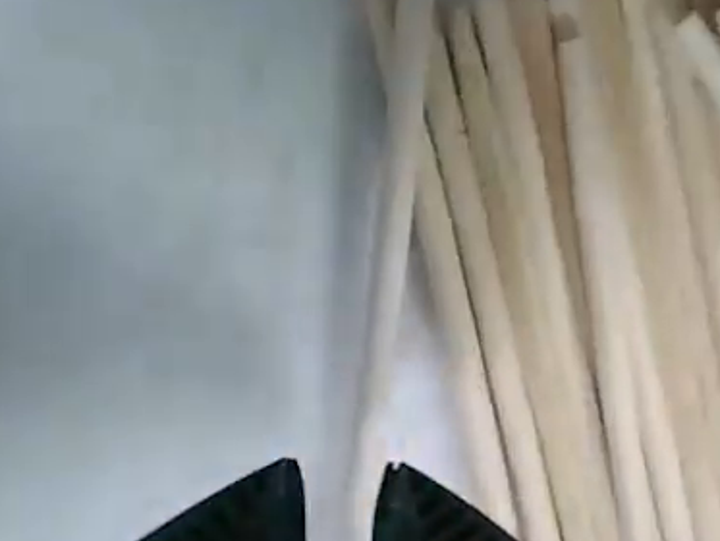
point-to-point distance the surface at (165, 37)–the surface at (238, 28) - 0.01 m
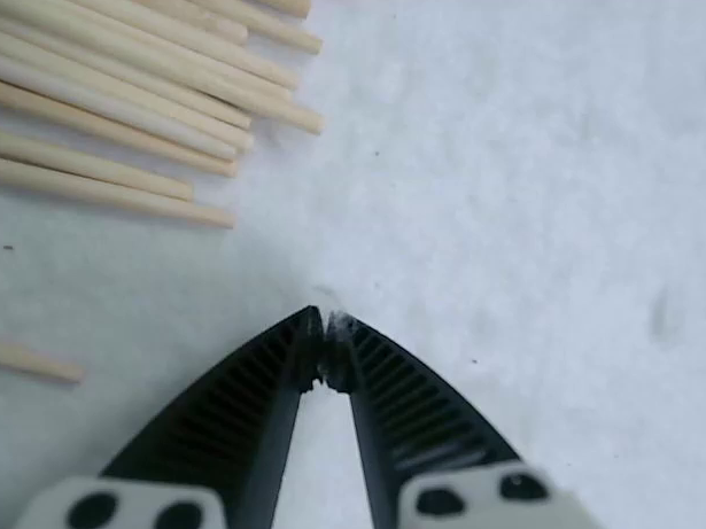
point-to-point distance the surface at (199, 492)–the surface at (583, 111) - 0.15 m
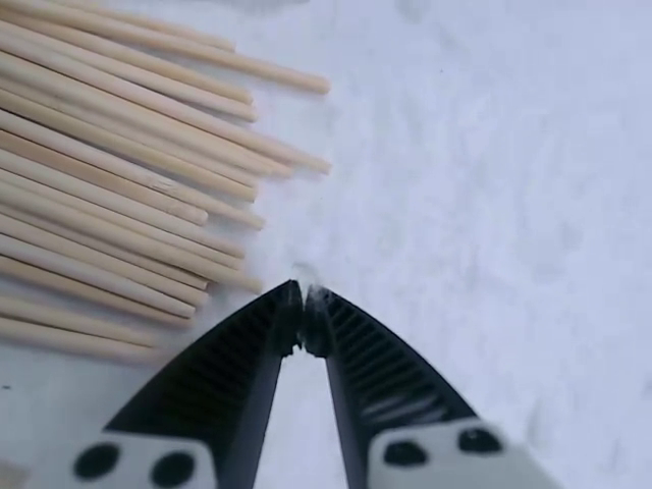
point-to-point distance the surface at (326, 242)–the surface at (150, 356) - 0.07 m
